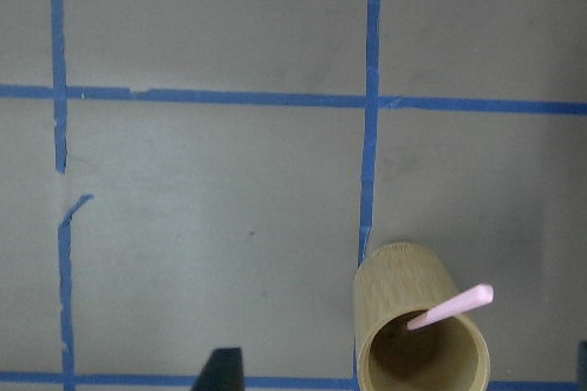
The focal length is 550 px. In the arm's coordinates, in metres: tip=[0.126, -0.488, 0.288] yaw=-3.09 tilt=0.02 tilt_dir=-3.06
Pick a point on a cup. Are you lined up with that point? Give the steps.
Cup: pixel (425, 376)
Going straight down, the gripper lands at: (375, 196)
Error right in the picture ≈ 0.032 m
Error up in the picture ≈ -0.116 m
Picture right, in the arm's axes = (cos(yaw), sin(yaw)) = (cos(-3.09), sin(-3.09)) = (-0.999, -0.052)
Picture up, in the arm's axes = (-sin(yaw), cos(yaw)) = (0.052, -0.999)
Move = error right * picture right + error up * picture up = 0.032 * (-0.999, -0.052) + (-0.116) * (0.052, -0.999) = (-0.038, 0.114) m
Target = tip + move = (0.126, -0.488) + (-0.038, 0.114) = (0.088, -0.374) m
Distance to move = sqrt((-0.038)^2 + 0.114^2) = 0.120 m
Lined up (within 0.02 m)? 0.120 >= 0.02, so no
